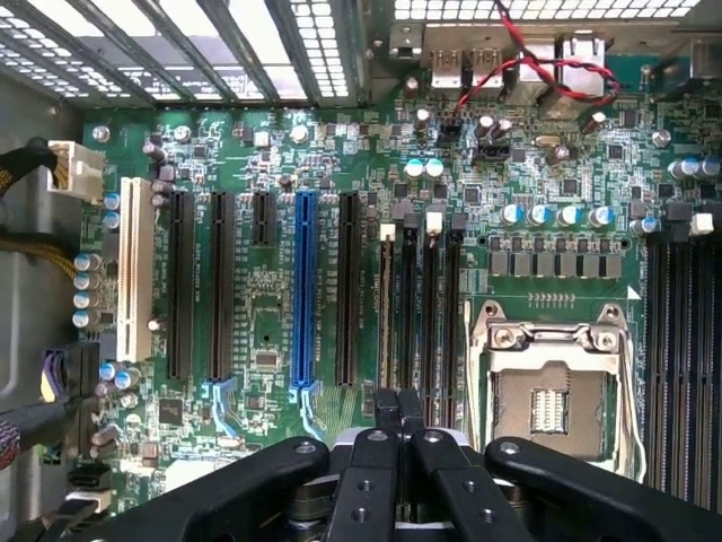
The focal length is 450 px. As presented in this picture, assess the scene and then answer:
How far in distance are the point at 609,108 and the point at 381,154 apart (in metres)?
0.109

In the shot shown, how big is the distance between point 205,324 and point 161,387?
0.127ft

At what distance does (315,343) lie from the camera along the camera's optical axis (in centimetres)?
21.3

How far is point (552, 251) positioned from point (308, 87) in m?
0.134

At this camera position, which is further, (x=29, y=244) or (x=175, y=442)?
(x=175, y=442)

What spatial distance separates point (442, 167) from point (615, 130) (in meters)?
0.085

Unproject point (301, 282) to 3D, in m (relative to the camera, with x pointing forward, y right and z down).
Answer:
(0.204, -0.027, 0.003)

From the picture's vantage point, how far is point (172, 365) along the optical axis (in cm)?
20.7

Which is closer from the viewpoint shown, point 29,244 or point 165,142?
point 29,244

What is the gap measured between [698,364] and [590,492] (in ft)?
0.522

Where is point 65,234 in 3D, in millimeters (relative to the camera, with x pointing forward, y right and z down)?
(215, -144, -20)

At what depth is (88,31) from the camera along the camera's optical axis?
0.151 m

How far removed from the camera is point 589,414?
20.4 cm

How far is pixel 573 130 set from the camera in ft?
0.682

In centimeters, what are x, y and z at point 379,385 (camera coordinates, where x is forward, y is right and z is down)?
(21.0, 0.9, 5.2)

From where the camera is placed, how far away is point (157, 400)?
21.8 cm

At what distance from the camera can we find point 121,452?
0.218 m

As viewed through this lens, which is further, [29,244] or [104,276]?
[104,276]

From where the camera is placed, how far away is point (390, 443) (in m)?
0.108

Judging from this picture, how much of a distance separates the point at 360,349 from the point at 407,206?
7.1 centimetres

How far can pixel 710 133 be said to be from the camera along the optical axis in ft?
0.672
